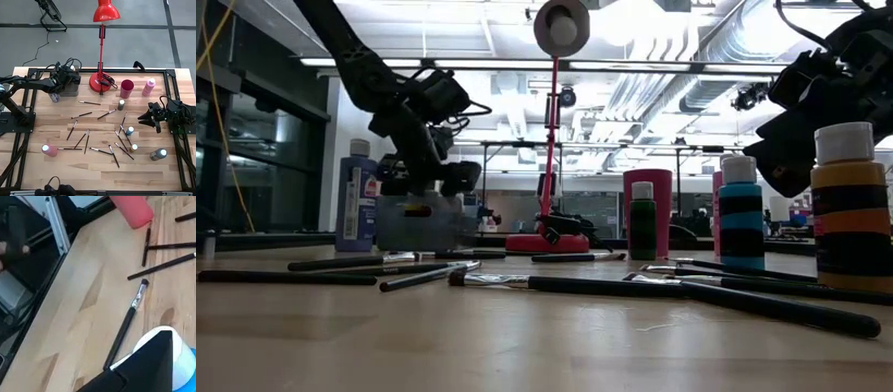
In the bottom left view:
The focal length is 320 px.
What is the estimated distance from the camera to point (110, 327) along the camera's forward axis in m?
0.40

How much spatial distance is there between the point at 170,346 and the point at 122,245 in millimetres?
487

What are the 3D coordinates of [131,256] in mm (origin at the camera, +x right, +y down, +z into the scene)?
(54, -59, 508)

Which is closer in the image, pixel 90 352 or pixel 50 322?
pixel 90 352

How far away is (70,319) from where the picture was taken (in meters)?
0.48

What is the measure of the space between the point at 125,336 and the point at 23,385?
15.0cm

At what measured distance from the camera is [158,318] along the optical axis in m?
0.35

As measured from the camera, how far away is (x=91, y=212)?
31.00 inches

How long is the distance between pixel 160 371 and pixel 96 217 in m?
0.74

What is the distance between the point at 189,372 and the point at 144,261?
0.32m

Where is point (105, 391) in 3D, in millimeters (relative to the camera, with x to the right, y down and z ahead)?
(2, 19, 66)

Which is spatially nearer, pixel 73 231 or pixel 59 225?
pixel 59 225

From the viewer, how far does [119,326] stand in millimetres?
387

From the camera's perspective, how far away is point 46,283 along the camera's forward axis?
65.5 cm

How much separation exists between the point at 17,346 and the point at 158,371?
47.8cm

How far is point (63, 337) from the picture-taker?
0.46 meters

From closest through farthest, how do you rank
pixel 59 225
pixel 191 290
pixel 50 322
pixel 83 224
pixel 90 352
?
pixel 191 290 < pixel 90 352 < pixel 50 322 < pixel 59 225 < pixel 83 224

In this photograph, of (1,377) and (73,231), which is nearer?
(1,377)

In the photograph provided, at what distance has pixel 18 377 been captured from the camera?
0.46 meters

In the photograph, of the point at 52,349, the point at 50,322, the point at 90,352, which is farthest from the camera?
the point at 50,322

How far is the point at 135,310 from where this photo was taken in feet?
1.27

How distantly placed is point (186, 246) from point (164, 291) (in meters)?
0.08

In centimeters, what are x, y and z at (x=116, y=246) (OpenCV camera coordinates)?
(3.3, -8.5, 58.1)
